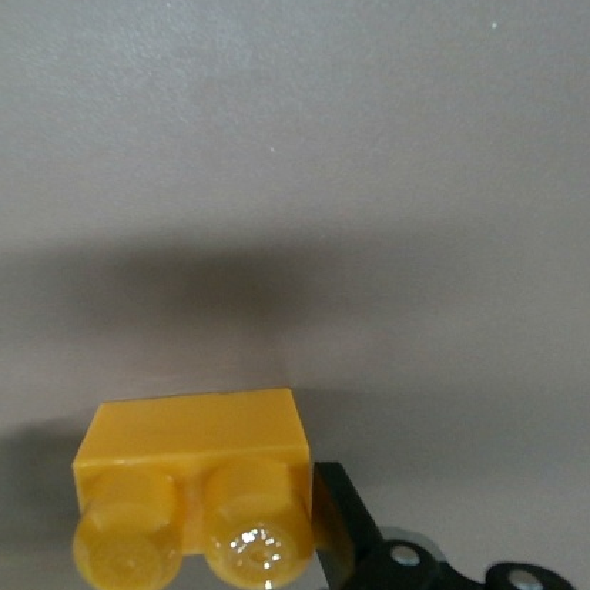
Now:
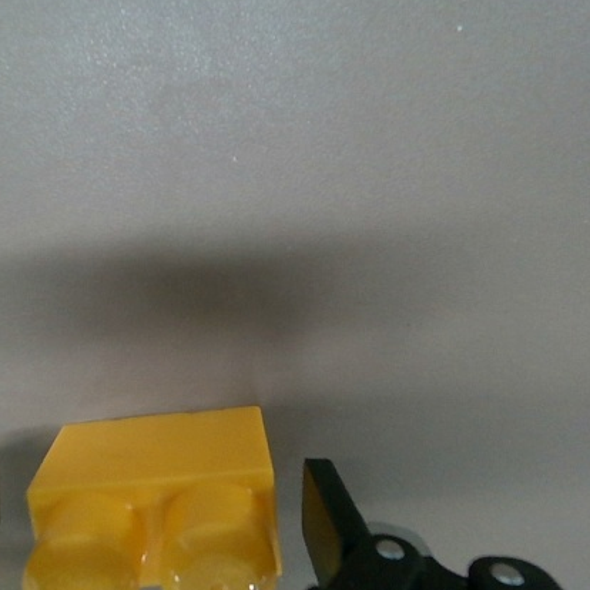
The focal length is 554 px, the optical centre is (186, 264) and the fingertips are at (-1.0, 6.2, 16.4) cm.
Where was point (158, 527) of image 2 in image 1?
[199, 498]
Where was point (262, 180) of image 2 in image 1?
[299, 170]
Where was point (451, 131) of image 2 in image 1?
[482, 125]
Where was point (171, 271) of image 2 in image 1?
[211, 257]
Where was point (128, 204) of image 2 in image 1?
[169, 191]
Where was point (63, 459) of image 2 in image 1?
[104, 434]
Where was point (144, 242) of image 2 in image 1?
[184, 229]
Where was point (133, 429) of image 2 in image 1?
[170, 407]
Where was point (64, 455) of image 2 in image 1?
[105, 430]
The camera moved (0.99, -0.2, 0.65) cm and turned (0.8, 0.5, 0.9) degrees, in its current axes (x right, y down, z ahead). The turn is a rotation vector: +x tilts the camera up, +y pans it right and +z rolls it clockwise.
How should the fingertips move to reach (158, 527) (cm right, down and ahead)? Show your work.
In image 1: (199, 498)
Lens distortion: small
With the camera's turn undone = (199, 498) rotated by (-0.8, -0.5, -0.9) degrees = (198, 507)
Disparity in x = 198 - 158 = 40 px
Pixels from centre = 198 - 186 = 12 px
Depth = (focal length × move right - pixels from centre × move ahead) / disparity = (554 × 0.99 - 12 × 0.65) / 40 = (548.46 - 7.8) / 40 = 540.66 / 40 = 13.5 cm
Right of the camera = (x - centre x) × depth / focal length = (158 - 186) × 13.5 / 554 = -0.7 cm
Down from the camera = (y - centre y) × depth / focal length = (527 - 264) × 13.5 / 554 = 6.4 cm
Offset = (right, down, depth) - fingertips = (-0.7, 6.4, 13.5) - (-1.0, 6.2, 16.4) = (0.3, 0.2, -2.9) cm
Between the fingers? maybe
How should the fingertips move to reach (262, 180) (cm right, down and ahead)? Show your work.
In image 1: (299, 170)
Lens distortion: small
With the camera's turn undone = (299, 170) rotated by (-0.8, -0.5, -0.9) degrees = (292, 176)
Disparity in x = 292 - 262 = 30 px
Pixels from centre = 292 - 186 = 106 px
Depth = (focal length × move right - pixels from centre × move ahead) / disparity = (554 × 0.99 - 106 × 0.65) / 30 = (548.46 - 68.9) / 30 = 479.56 / 30 = 16.0 cm
Right of the camera = (x - centre x) × depth / focal length = (262 - 186) × 16.0 / 554 = 2.2 cm
Down from the camera = (y - centre y) × depth / focal length = (180 - 264) × 16.0 / 554 = -2.4 cm
Offset = (right, down, depth) - fingertips = (2.2, -2.4, 16.0) - (-1.0, 6.2, 16.4) = (3.2, -8.6, -0.4) cm
Between the fingers? no
